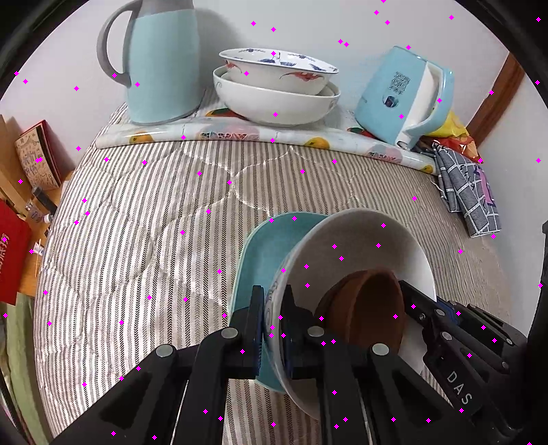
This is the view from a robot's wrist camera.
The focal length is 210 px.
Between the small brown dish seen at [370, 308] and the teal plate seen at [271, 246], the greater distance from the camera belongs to the teal plate.
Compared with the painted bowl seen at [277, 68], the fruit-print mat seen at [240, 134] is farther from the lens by 6 centimetres.
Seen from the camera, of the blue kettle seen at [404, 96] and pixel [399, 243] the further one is the blue kettle seen at [404, 96].
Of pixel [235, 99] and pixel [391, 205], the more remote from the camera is pixel [391, 205].
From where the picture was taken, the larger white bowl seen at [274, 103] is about 21 centimetres away.
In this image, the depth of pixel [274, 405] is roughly 13 centimetres.
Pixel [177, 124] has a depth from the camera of 23 centimetres.
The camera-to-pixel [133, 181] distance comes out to 21 centimetres.
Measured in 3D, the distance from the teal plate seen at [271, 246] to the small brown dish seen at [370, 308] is 9 centimetres.
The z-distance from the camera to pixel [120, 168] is 21 centimetres.
